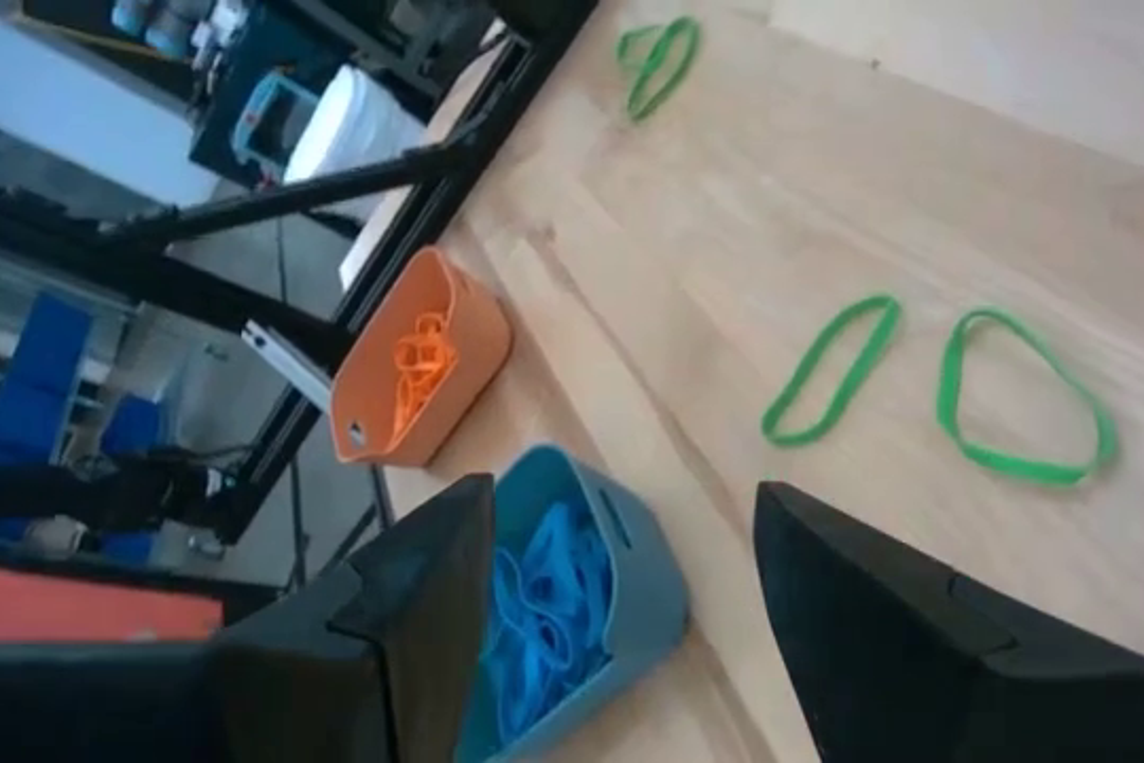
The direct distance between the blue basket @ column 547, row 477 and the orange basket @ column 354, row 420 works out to 0.256 m.
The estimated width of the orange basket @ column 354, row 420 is 0.157 m.
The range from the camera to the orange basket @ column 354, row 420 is 0.532 m.
